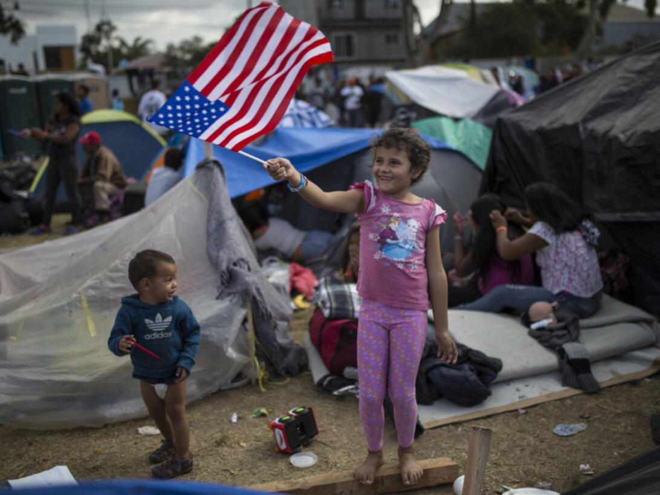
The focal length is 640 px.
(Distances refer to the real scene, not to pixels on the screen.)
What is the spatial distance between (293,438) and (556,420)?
146 cm

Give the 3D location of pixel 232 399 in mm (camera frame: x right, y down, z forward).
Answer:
(-594, 927, 3920)

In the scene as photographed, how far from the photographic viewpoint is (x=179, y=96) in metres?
3.14

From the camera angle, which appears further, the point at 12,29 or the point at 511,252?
the point at 12,29

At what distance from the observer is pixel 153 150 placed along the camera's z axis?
11.4 meters

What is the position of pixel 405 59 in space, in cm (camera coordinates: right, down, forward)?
(526, -1318, 4479)

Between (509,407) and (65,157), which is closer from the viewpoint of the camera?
(509,407)

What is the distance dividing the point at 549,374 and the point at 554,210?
1150mm

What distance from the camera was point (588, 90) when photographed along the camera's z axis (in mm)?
5557

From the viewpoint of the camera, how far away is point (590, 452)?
3.17m

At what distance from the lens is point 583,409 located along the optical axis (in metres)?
3.62

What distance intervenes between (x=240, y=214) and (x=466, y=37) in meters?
36.9

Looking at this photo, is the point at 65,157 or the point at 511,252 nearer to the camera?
the point at 511,252

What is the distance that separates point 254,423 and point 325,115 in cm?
644

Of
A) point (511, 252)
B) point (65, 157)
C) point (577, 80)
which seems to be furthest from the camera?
point (65, 157)

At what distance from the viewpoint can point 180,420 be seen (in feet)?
9.91

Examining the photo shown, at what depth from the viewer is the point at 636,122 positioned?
15.6 ft

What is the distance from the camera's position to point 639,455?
7.67 feet

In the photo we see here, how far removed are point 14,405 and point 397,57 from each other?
4743 cm

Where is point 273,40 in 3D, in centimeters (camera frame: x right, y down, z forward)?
(-30, -109, 338)

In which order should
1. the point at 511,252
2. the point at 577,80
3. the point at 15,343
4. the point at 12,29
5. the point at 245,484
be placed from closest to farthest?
the point at 245,484 → the point at 15,343 → the point at 511,252 → the point at 577,80 → the point at 12,29

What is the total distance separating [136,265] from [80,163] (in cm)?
901

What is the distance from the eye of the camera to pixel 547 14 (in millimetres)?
42644
